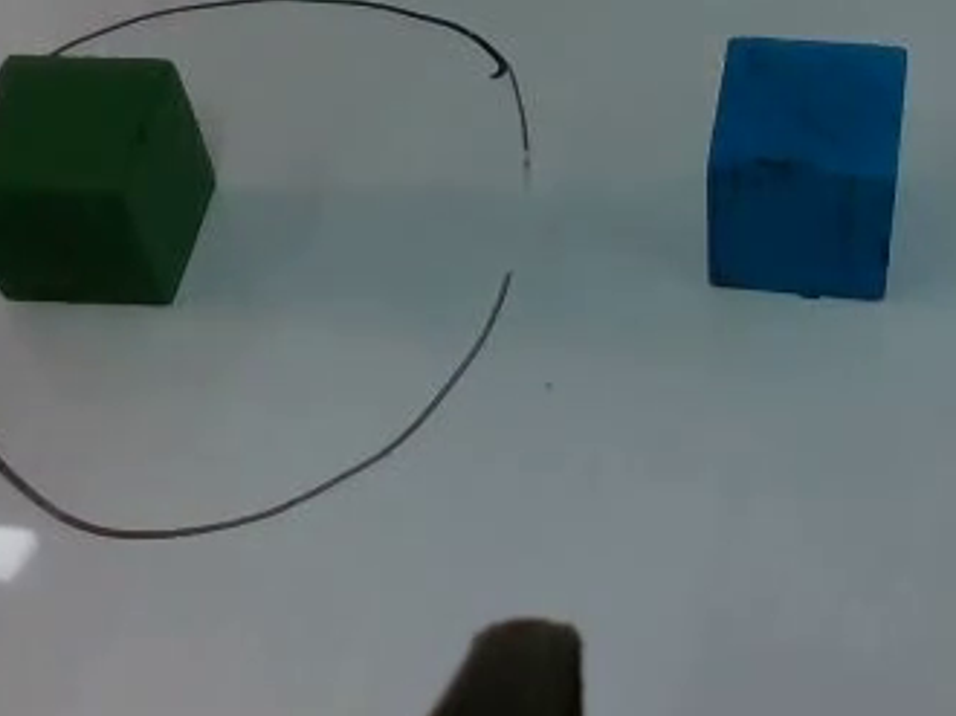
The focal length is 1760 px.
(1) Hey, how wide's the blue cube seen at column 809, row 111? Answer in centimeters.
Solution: I'd say 4.6 centimeters.
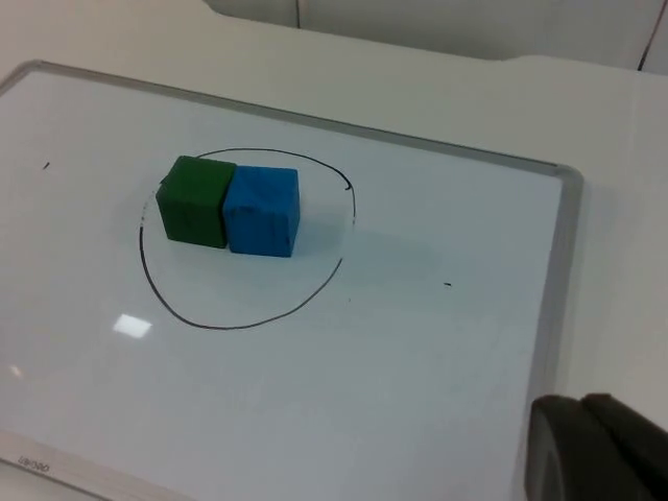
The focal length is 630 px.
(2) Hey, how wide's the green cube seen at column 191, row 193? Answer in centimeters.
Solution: I'd say 5.1 centimeters.
